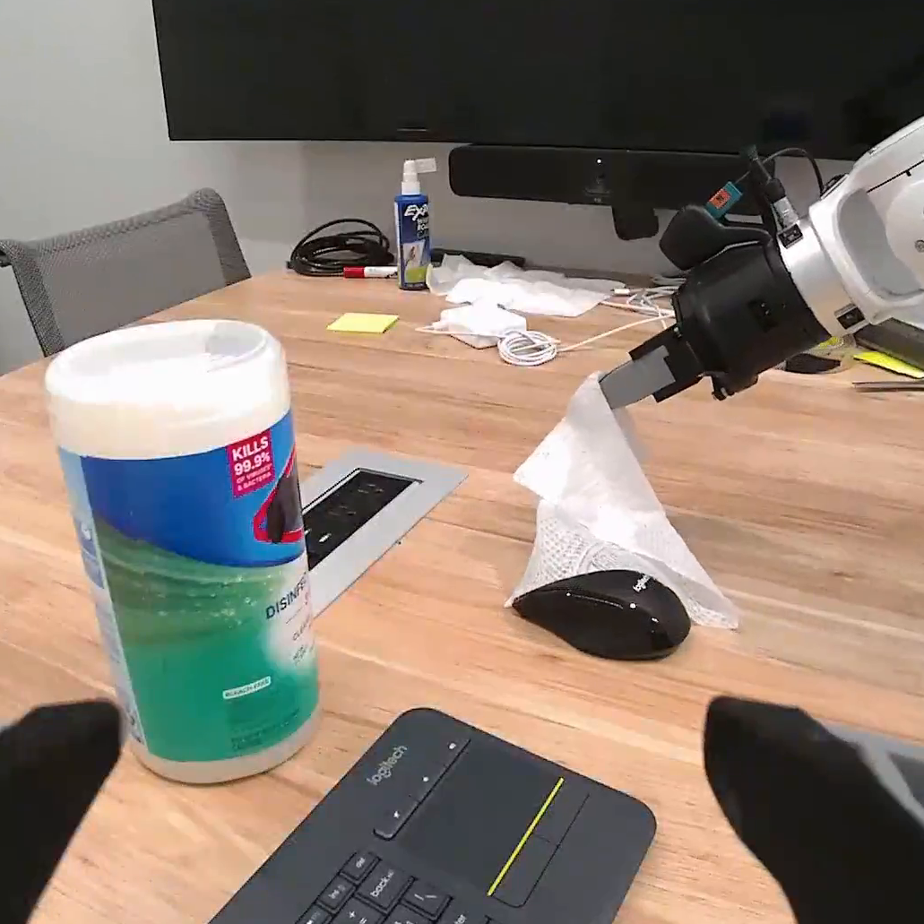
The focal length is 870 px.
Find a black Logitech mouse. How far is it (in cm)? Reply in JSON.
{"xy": [620, 615], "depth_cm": 50.9}
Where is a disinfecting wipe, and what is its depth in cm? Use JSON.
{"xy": [167, 410], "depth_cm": 34.6}
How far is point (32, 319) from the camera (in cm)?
111.0
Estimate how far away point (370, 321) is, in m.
1.165
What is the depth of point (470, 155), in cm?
126.2
